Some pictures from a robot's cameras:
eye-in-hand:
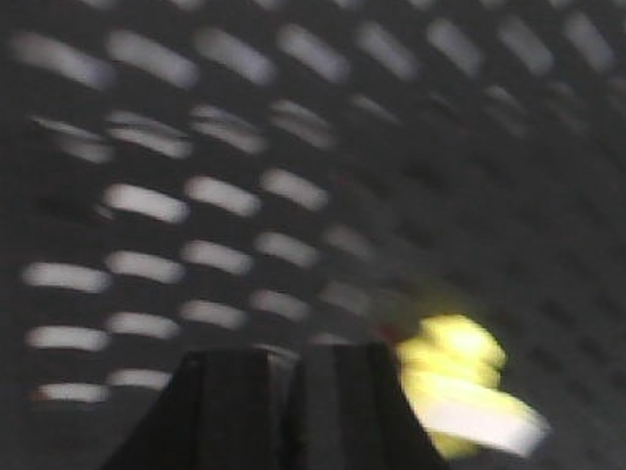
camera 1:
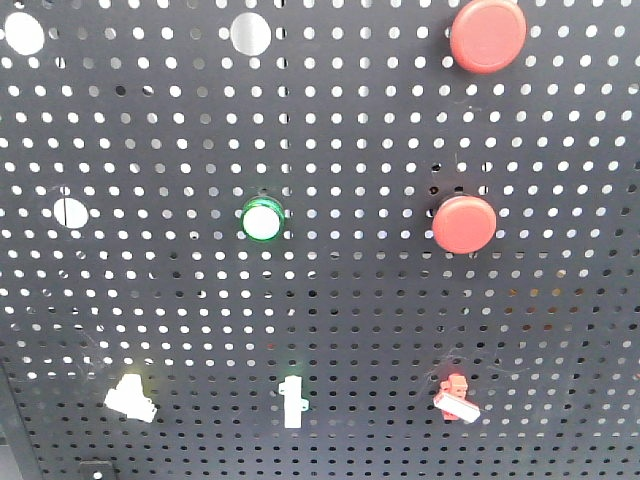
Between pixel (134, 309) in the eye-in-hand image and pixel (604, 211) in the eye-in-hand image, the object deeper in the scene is pixel (604, 211) in the eye-in-hand image.
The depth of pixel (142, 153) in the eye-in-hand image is 16.1cm.
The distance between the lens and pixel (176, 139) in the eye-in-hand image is 16.2cm.
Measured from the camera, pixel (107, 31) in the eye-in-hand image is 14.7cm away.
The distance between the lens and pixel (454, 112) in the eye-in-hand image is 18.1cm.
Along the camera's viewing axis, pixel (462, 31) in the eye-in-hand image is 17.1cm out.
